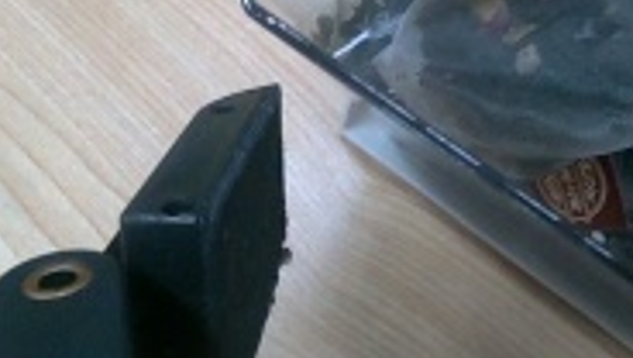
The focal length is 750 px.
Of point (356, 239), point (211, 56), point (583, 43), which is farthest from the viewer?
point (211, 56)

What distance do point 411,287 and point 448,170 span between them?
3.4 cm

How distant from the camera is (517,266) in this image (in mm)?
181

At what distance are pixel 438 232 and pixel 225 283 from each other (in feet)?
0.388

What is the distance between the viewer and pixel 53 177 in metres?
0.201

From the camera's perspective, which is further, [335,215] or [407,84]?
[335,215]

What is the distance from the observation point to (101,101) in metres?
0.214

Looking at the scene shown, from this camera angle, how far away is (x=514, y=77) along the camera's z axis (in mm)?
112

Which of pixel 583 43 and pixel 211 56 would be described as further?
pixel 211 56

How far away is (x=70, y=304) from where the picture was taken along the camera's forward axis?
0.068 meters

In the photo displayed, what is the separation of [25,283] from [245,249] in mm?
23

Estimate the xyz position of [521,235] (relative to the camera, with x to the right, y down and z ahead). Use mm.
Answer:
(51, 14, 184)

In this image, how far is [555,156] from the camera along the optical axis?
0.115 metres

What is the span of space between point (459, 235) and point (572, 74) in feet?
0.275

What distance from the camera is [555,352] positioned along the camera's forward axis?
0.557 ft

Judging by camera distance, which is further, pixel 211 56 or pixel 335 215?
pixel 211 56

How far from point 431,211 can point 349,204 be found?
0.069 ft

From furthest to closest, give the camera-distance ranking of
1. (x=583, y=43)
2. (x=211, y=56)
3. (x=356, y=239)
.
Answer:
(x=211, y=56), (x=356, y=239), (x=583, y=43)

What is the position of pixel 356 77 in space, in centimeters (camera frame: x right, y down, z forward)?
(0.7, -1.6, 12.0)

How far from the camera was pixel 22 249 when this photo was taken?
0.189 meters

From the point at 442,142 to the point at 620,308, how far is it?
0.086 metres

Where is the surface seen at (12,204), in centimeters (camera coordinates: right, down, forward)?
(-7.5, 0.6, 19.6)

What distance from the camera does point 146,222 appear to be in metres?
0.072
